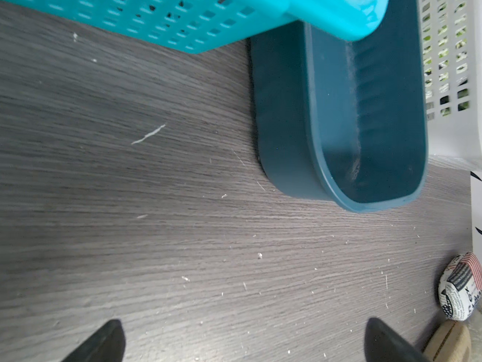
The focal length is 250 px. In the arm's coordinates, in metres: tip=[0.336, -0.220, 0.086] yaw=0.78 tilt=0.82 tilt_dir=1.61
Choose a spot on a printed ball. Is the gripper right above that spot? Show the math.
Printed ball: at (460, 287)
Where the gripper would land: (172, 292)
Gap right in the picture ~ 0.442 m
Gap up in the picture ~ -0.056 m, ignoring height (the point only appears above the landing spot because of the viewpoint)
Picture right, in the arm's axes = (cos(yaw), sin(yaw)) = (cos(0.78), sin(0.78)) = (0.711, 0.703)
Picture up, in the arm's axes = (-sin(yaw), cos(yaw)) = (-0.703, 0.711)
Move = gap right * picture right + gap up * picture up = 0.442 * (0.711, 0.703) + (-0.056) * (-0.703, 0.711) = (0.354, 0.271) m
Target = tip + move = (0.336, -0.220) + (0.354, 0.271) = (0.690, 0.051) m
Distance to move = sqrt(0.354**2 + 0.271**2) = 0.446 m
Lined up (within 0.02 m)? 0.446 >= 0.02, so no
